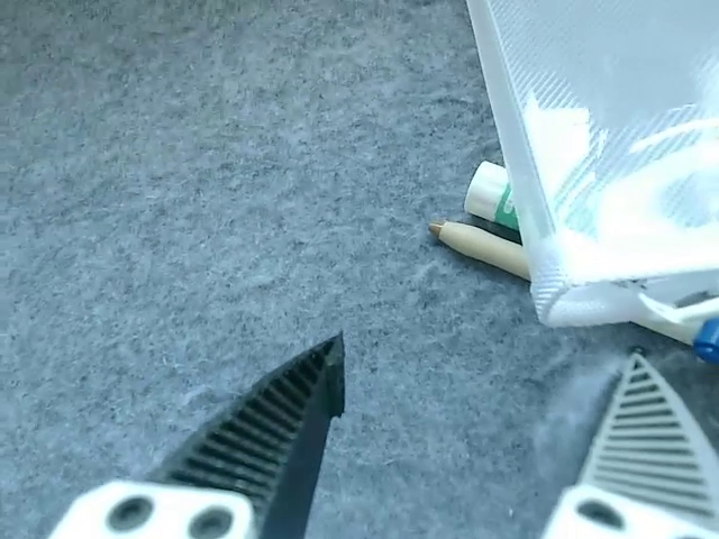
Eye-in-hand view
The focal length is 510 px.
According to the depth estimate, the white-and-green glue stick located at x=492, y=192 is 18.2 cm from the camera.
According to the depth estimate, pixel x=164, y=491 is 7.7 cm from the camera.
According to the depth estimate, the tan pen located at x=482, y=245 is 18.7 cm from the camera.
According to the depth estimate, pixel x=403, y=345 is 18.9 cm from the camera.
